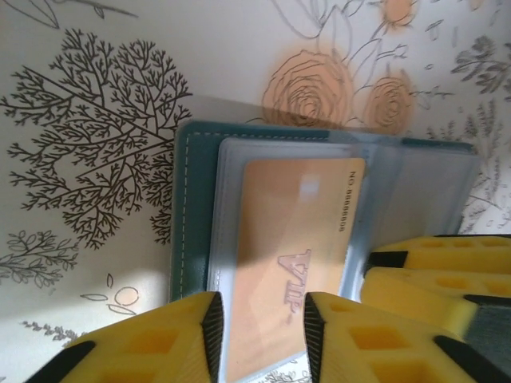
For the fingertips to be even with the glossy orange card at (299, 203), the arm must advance 26 millimeters.
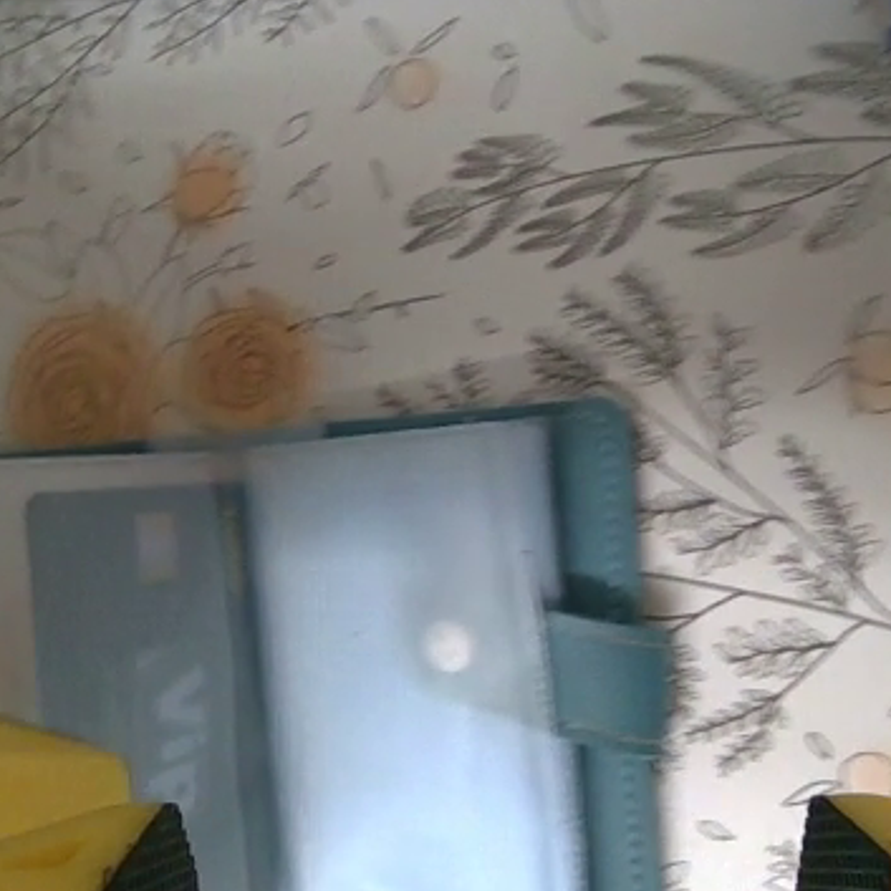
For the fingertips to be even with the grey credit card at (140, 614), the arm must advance 74 millimeters.
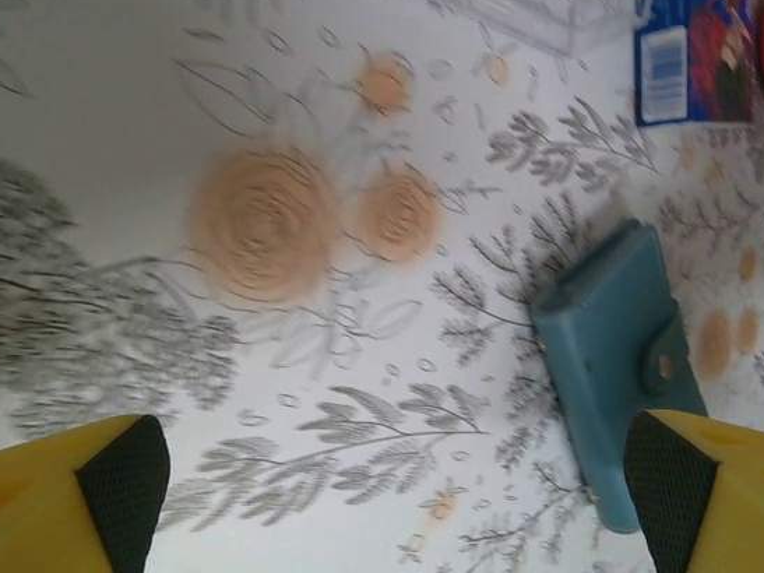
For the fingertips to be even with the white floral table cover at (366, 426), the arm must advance 51 millimeters.
